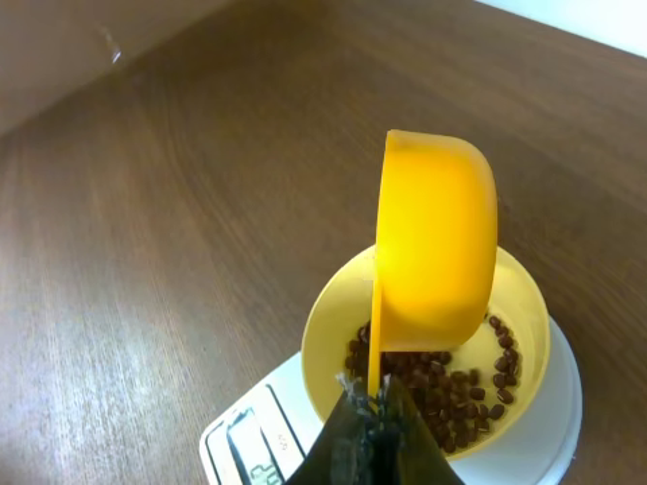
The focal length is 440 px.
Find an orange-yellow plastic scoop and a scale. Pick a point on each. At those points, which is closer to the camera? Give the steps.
Orange-yellow plastic scoop: pixel (437, 190), depth ≈ 10.4 cm
Scale: pixel (258, 439), depth ≈ 26.7 cm
Compare the depths: 10.4 < 26.7
Answer: orange-yellow plastic scoop
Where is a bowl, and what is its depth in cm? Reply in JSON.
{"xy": [339, 315], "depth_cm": 24.3}
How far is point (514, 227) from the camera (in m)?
0.332
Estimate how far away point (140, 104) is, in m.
0.652
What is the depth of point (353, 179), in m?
0.415
